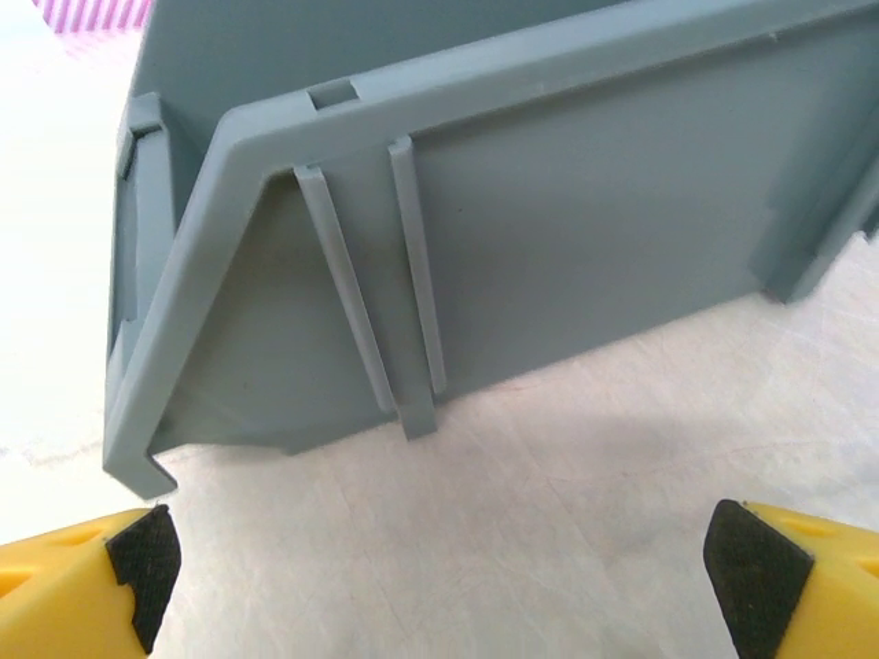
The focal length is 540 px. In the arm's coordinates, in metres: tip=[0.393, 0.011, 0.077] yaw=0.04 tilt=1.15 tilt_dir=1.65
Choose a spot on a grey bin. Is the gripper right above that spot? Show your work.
Grey bin: at (392, 206)
Going straight down, the gripper lands at: (460, 616)
Offset right in the picture ≈ -0.007 m
Offset up in the picture ≈ 0.049 m
Picture right, in the arm's axes = (cos(yaw), sin(yaw)) = (cos(0.04), sin(0.04)) = (0.999, 0.040)
Picture up, in the arm's axes = (-sin(yaw), cos(yaw)) = (-0.040, 0.999)
Move = offset right * picture right + offset up * picture up = -0.007 * (0.999, 0.040) + 0.049 * (-0.040, 0.999) = (-0.009, 0.049) m
Goal = tip + move = (0.393, 0.011) + (-0.009, 0.049) = (0.384, 0.060) m
Length of the move = sqrt((-0.009)^2 + 0.049^2) = 0.050 m
Lined up (within 0.02 m)? 0.050 >= 0.02, so no
